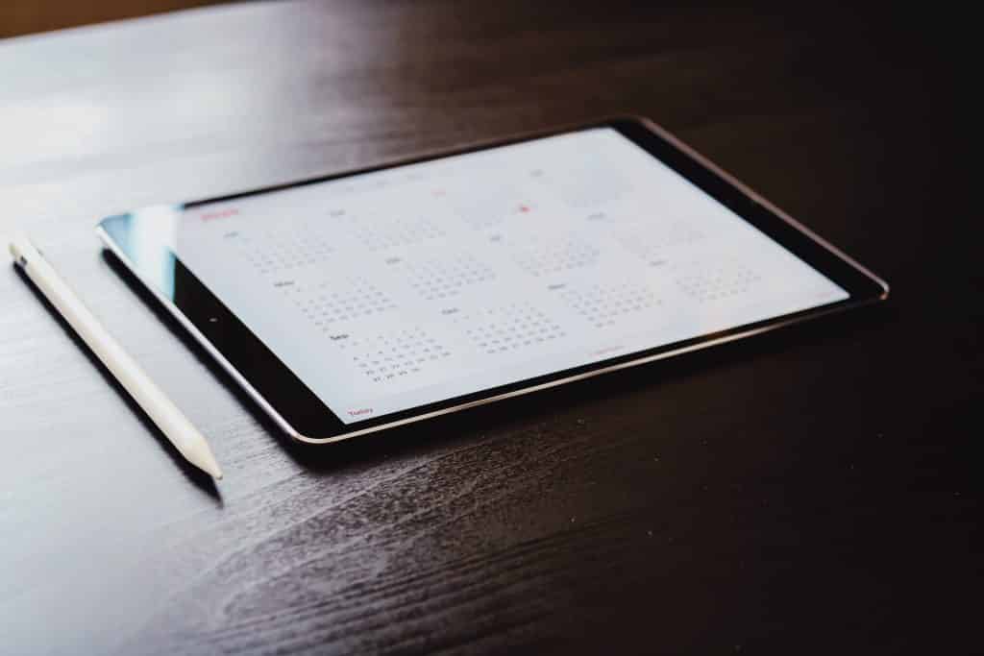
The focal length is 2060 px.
Question: What length does the tablet have?
[A] 29.0 cm [B] 11.4 cm [C] 18.2 cm [D] 7.1 cm
Answer: A

Question: At what distance from the camera does the stylus @ <116, 358> appear?
[A] 21.7 cm [B] 49.9 cm [C] 75.5 cm [D] 32.9 cm
Answer: C

Question: Grasp planning: width of the stylus @ <116, 358>?
[A] 9.0 cm [B] 4.1 cm [C] 0.9 cm [D] 1.9 cm
Answer: C

Question: Estimate the camera's range to the tablet.
[A] 44.6 cm [B] 24.0 cm [C] 82.9 cm [D] 154.1 cm
Answer: C

Question: Report the point-to-point distance between the stylus @ <116, 358> and the tablet @ <481, 273>.
[A] 31.1 cm [B] 15.6 cm
Answer: B

